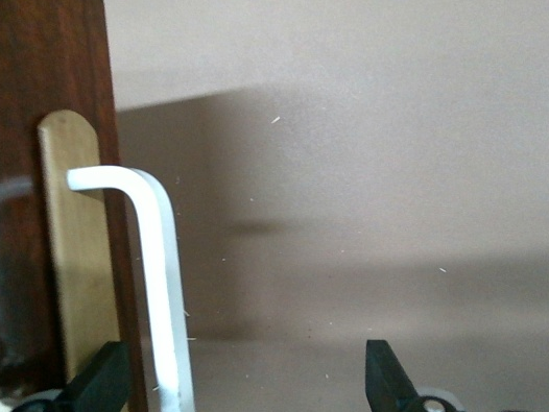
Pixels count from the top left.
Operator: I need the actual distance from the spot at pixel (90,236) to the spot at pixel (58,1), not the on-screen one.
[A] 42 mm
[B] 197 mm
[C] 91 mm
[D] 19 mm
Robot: C
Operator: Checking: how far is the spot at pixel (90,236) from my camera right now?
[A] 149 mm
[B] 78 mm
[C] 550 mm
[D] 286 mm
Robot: A
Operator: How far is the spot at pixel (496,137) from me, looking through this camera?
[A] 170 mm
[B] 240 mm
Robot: B
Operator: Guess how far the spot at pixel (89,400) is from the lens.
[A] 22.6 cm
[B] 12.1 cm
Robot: B
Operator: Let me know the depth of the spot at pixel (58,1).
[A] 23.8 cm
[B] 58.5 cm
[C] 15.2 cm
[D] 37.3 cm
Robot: C
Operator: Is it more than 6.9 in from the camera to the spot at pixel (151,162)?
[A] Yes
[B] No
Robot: A
